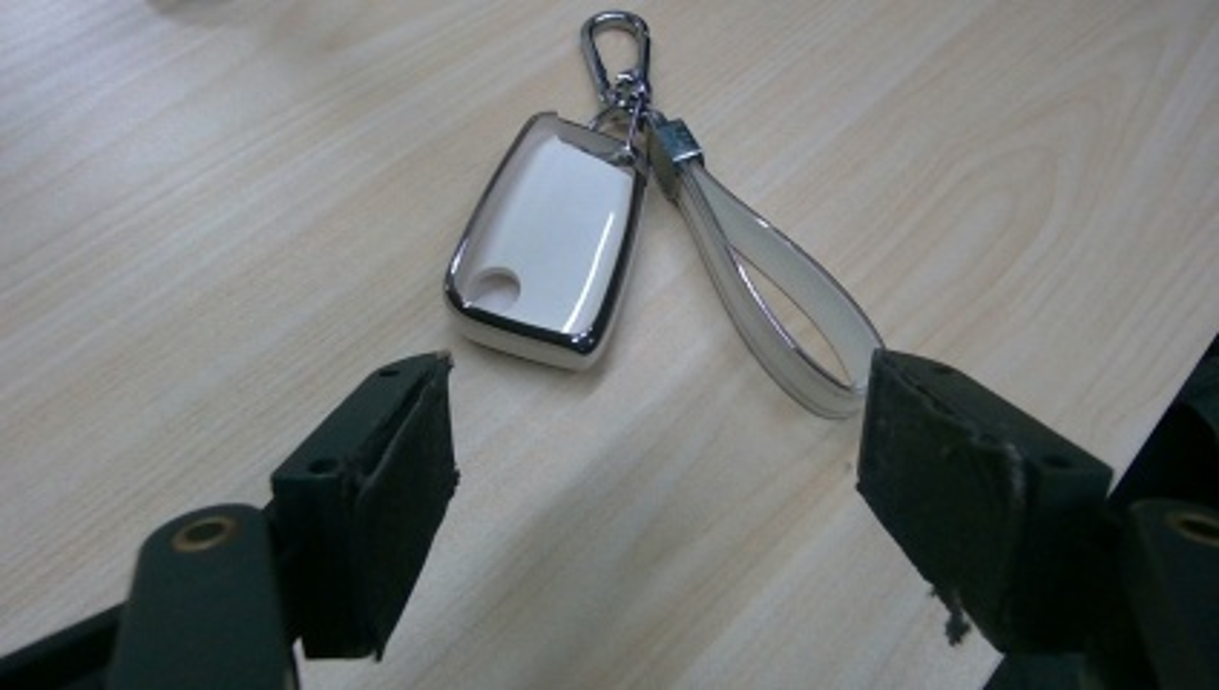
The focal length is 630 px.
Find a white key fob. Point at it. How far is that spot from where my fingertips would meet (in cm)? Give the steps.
Where the fingertips would meet: at (662, 386), depth ≈ 11.4 cm
White key fob: at (536, 280), depth ≈ 15.1 cm
Ahead = object depth - fingertip depth = 15.1 - 11.4 = 3.7 cm
Right of the fingertips ≈ -2.7 cm
Down from the fingertips ≈ -2.3 cm
Straight-line distance = √(ahead² + right² + down²) = √(3.7² + (-2.7)² + (-2.3)²) = 5.1 cm
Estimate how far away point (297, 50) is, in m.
0.197
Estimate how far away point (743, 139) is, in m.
0.187
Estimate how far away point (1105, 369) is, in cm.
15.9
